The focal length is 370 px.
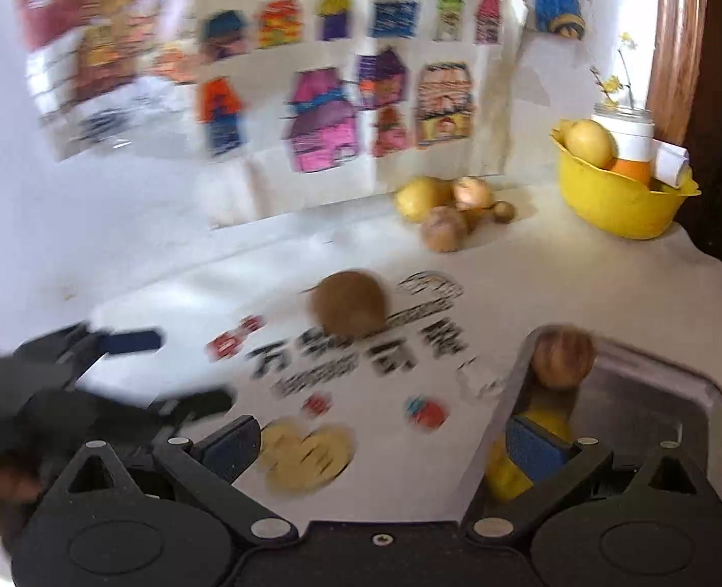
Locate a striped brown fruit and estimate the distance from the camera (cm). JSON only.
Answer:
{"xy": [564, 359], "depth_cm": 23.0}

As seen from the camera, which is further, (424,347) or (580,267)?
(580,267)

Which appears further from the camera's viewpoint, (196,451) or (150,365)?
(150,365)

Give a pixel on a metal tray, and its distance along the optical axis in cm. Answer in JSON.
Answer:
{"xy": [648, 384], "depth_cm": 24.0}

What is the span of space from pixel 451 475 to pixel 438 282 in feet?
0.62

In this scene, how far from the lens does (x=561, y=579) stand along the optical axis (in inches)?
1.37

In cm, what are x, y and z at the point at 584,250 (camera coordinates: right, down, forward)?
(25.5, -5.5, 38.3)

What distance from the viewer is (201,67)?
0.900 feet

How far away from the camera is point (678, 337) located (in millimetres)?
276

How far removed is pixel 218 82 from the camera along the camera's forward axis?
291mm

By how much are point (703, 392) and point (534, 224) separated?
0.28m

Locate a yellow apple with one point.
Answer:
(506,473)

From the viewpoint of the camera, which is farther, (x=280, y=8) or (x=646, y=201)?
(x=646, y=201)

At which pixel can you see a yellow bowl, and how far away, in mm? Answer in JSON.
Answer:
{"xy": [623, 201], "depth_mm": 345}

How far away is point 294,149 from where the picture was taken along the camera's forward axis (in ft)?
1.19

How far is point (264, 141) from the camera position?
0.35 m

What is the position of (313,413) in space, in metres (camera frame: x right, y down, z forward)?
(-0.034, 0.085, 0.259)

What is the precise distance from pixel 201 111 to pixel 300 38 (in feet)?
0.37

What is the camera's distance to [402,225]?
43.2 cm

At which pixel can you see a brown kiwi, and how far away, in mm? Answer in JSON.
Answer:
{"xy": [351, 303], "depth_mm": 291}

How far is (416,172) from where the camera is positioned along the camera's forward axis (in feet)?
1.39

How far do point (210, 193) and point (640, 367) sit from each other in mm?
425
